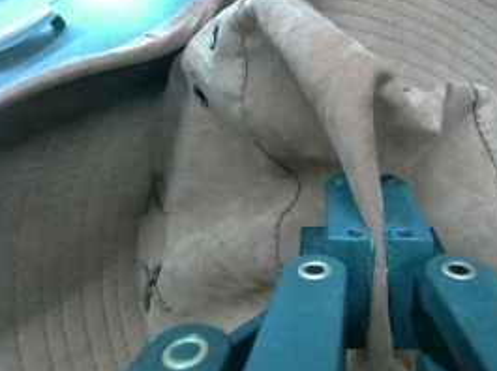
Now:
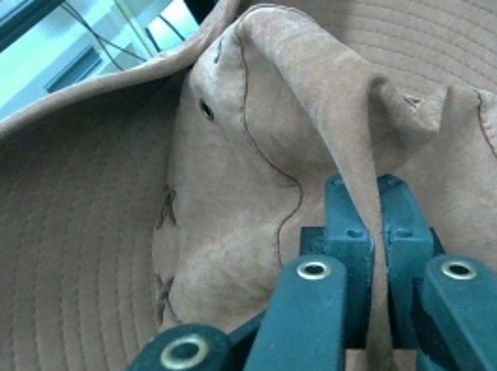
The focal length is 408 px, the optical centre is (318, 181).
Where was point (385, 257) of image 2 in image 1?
moved
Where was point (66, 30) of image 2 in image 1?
out of view
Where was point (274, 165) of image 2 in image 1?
moved
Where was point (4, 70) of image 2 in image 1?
out of view
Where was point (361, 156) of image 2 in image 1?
moved
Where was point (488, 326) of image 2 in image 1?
on the gripper
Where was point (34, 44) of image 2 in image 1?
out of view
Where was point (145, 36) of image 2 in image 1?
out of view
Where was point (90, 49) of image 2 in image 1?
out of view
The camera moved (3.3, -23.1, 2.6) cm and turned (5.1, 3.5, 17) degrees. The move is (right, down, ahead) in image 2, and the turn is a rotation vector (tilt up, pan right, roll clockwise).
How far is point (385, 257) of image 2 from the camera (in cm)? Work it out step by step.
In image 1: it moved, so can't triangulate
Depth ≈ 8.6 cm
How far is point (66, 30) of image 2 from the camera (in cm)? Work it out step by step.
In image 1: out of view, so can't triangulate
Depth ≈ 121.5 cm
